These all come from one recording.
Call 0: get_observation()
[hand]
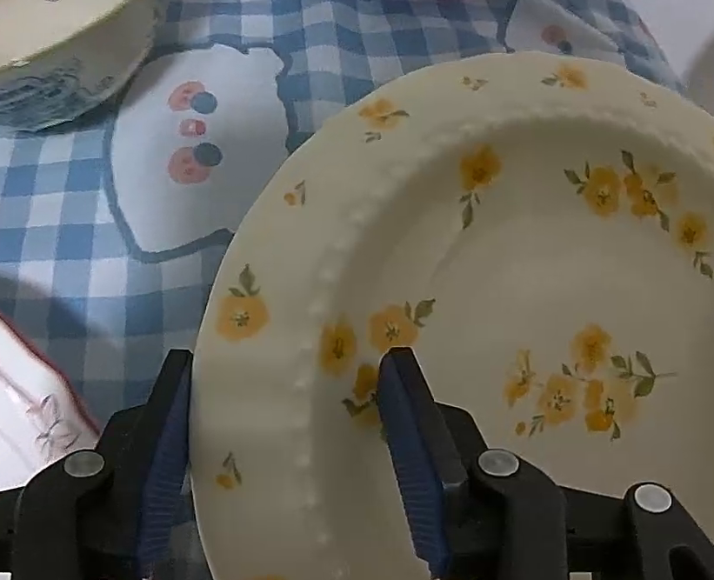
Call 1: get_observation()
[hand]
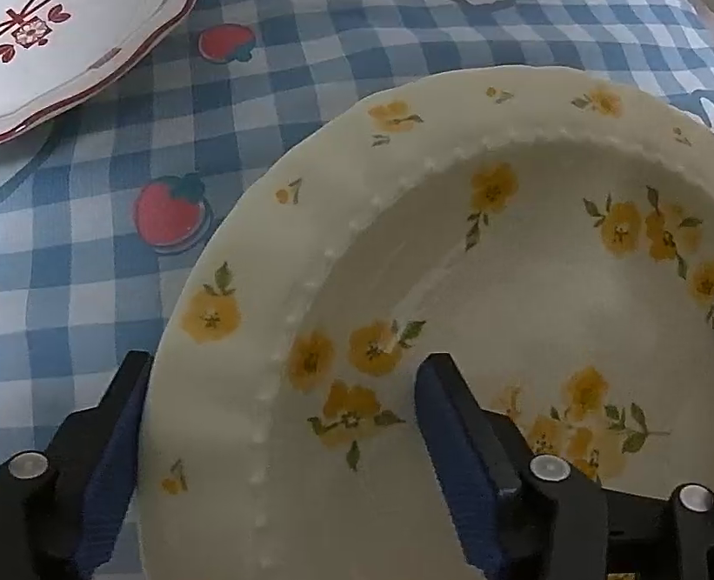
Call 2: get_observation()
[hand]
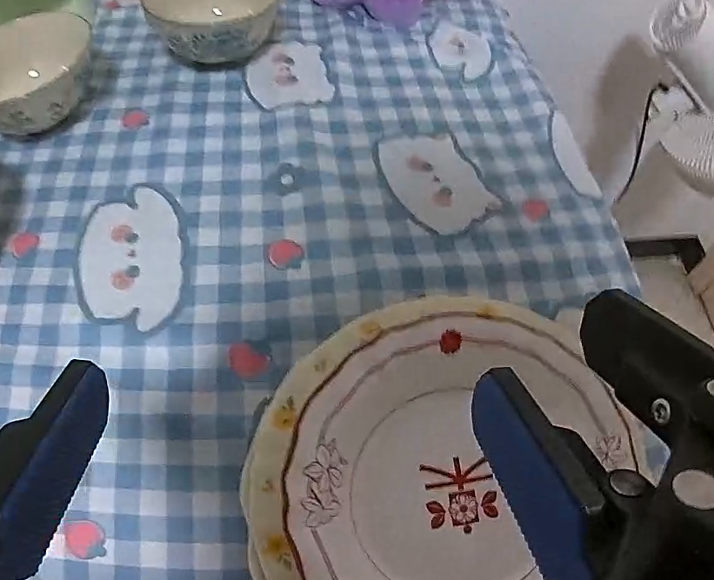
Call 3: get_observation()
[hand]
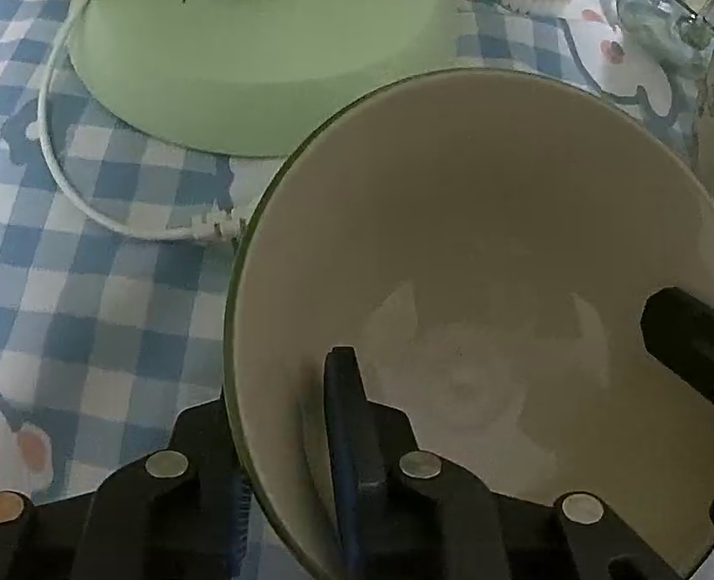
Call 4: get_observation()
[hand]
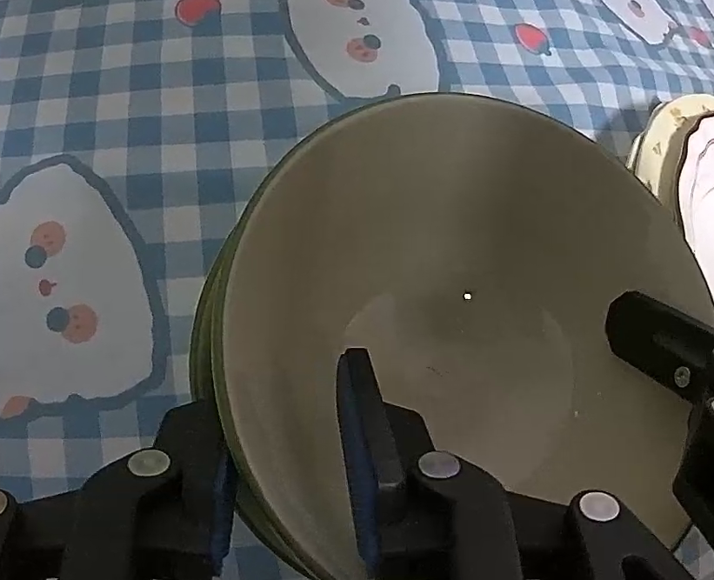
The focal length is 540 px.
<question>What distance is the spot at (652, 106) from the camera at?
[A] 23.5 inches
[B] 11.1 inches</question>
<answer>B</answer>
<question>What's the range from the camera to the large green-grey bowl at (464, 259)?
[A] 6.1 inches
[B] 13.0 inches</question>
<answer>A</answer>
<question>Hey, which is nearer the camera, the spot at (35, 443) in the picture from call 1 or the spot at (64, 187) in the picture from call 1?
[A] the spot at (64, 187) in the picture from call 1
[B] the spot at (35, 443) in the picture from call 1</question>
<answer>B</answer>
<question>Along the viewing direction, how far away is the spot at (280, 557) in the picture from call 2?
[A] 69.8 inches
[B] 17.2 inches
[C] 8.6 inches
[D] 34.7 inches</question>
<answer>C</answer>
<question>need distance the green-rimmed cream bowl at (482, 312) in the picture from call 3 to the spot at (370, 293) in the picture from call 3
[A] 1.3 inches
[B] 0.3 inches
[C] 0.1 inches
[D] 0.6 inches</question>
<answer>A</answer>
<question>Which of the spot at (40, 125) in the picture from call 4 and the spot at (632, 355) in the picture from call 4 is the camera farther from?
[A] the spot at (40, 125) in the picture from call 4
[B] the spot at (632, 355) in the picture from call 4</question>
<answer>A</answer>
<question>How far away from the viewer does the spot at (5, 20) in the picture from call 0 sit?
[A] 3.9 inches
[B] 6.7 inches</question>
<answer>B</answer>
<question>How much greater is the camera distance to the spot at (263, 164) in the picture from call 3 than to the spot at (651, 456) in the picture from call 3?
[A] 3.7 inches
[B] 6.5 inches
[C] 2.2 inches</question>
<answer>C</answer>
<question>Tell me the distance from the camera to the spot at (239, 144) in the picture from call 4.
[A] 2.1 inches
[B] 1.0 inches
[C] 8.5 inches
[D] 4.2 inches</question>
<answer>C</answer>
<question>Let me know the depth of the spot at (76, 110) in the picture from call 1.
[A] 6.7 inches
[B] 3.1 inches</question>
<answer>A</answer>
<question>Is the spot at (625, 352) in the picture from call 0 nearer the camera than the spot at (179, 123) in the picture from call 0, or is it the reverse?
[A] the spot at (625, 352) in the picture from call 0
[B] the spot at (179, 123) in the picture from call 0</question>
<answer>A</answer>
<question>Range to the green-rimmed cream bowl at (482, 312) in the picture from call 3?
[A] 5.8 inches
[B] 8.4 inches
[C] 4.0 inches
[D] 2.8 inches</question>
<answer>A</answer>
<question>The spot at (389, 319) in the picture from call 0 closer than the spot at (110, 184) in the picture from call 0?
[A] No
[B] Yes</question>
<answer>B</answer>
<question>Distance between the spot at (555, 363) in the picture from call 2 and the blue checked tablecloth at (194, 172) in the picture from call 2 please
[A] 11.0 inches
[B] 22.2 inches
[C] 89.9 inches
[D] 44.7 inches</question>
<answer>A</answer>
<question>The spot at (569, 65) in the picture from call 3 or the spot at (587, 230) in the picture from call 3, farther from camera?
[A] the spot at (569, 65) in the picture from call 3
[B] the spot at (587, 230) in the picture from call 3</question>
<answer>A</answer>
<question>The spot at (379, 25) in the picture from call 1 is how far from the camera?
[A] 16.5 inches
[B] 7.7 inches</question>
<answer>B</answer>
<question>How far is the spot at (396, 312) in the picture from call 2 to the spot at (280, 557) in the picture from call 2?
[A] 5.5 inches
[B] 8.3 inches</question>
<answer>A</answer>
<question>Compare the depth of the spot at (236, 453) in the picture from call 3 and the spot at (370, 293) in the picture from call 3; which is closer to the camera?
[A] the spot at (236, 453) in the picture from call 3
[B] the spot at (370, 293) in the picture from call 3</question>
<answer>A</answer>
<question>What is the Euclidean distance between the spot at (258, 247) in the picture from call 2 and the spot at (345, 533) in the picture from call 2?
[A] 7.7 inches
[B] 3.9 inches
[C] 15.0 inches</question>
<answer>A</answer>
